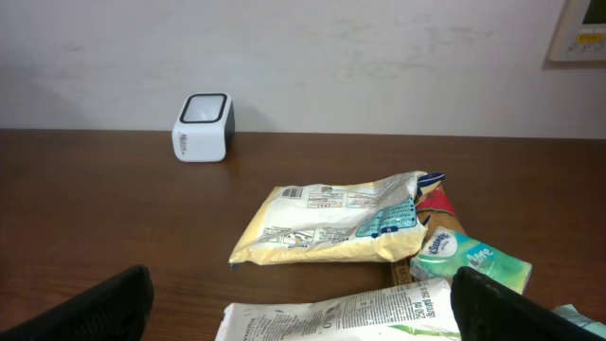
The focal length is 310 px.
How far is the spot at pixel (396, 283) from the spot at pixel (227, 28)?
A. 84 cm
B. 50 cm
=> B. 50 cm
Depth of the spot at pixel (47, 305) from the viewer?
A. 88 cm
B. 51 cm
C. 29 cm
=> C. 29 cm
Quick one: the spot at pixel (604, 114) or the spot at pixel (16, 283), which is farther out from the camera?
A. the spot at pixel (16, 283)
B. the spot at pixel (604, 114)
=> B. the spot at pixel (604, 114)
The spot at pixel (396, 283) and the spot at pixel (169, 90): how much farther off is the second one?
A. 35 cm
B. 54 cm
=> A. 35 cm
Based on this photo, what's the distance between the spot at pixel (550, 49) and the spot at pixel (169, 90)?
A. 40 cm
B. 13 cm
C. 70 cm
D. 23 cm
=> C. 70 cm
